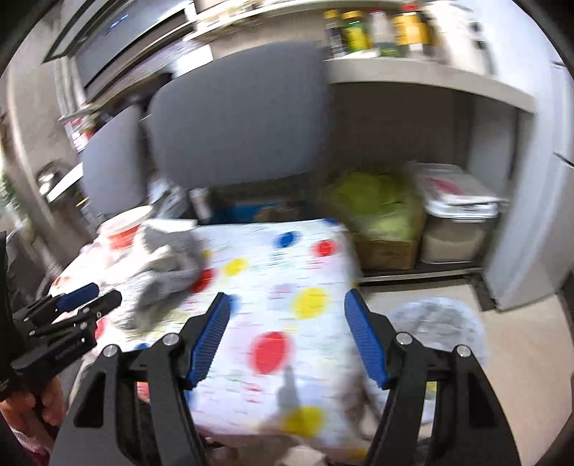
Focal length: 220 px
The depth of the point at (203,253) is 38 cm.
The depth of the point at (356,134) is 77 cm.
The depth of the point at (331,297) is 24 cm.
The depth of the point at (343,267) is 28 cm.
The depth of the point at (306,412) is 15 cm.
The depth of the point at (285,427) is 14 cm.
